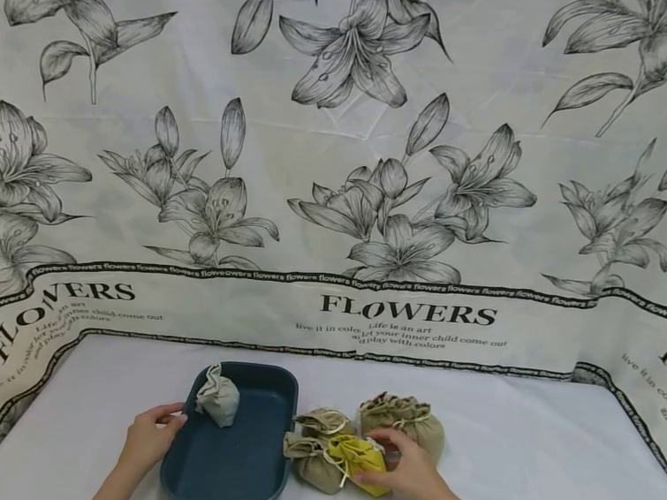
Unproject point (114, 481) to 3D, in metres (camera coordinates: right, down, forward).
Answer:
(-0.245, 0.288, 0.455)

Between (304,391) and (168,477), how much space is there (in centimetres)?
25.3

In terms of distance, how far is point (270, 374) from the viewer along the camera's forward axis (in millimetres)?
689

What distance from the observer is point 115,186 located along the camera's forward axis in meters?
0.579

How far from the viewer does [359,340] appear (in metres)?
0.776

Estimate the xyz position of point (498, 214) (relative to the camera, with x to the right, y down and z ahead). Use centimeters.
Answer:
(23.2, -5.6, 62.6)

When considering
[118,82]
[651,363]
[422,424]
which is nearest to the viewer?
[118,82]

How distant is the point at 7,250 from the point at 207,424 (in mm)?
413

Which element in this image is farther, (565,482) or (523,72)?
(565,482)

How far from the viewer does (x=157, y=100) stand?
0.514 m

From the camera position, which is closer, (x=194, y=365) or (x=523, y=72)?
(x=523, y=72)

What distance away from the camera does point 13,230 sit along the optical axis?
58.1 cm

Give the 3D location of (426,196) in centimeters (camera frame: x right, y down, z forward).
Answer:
(12.8, -8.2, 60.3)

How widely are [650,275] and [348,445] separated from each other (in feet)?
1.780

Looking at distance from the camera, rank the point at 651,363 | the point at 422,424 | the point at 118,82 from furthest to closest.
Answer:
the point at 651,363, the point at 422,424, the point at 118,82

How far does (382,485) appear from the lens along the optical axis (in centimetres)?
55.4

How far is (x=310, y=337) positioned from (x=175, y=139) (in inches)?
17.52

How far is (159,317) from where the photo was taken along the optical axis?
748 millimetres

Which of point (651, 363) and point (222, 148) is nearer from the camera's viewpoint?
point (222, 148)

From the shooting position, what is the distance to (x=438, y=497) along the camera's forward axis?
1.658 ft

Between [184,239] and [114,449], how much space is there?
0.359 meters

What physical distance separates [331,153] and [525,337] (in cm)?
49.6

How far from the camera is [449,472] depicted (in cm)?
64.2
